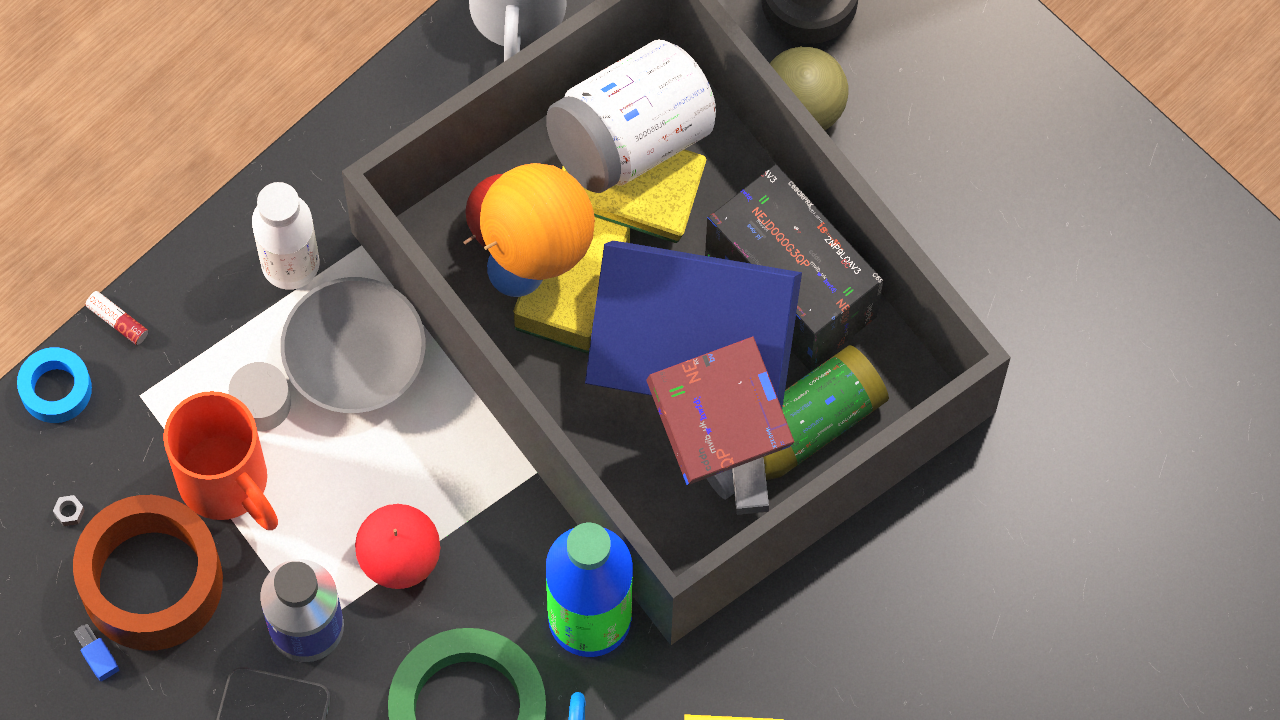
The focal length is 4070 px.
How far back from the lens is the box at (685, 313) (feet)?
It's roughly 9.6 feet from the lens.
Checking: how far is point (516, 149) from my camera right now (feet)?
10.1 feet from the camera.
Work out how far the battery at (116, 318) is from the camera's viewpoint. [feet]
About 9.9 feet from the camera.
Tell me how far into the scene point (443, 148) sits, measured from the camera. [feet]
I'd say 9.8 feet.
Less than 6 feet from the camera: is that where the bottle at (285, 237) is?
No.
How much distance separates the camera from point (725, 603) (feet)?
The depth is 9.7 feet.
